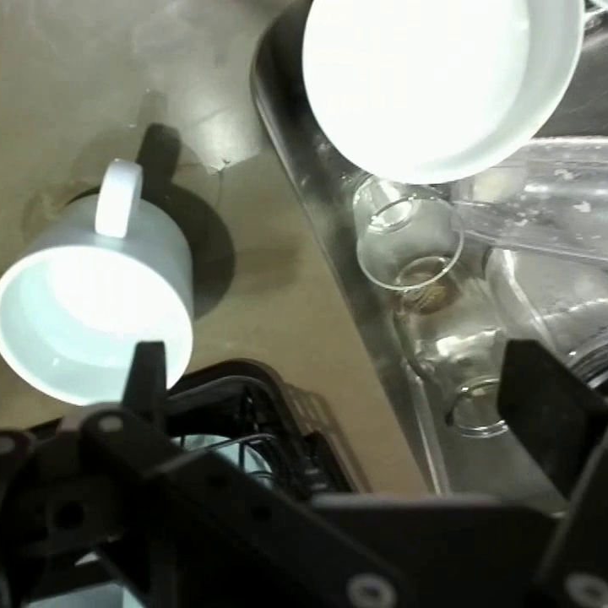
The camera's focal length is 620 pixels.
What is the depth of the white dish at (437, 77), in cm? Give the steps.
True span ≈ 15.4 cm
Opposite edges: (306, 92), (564, 92)
Span in the image = 564 - 306 = 258 px
Depth = focal length · true span / span in the image = 620 · 15.4 / 258 = 37.0 cm
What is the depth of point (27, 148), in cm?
30.0
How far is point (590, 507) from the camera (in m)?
0.085
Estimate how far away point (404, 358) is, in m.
0.578
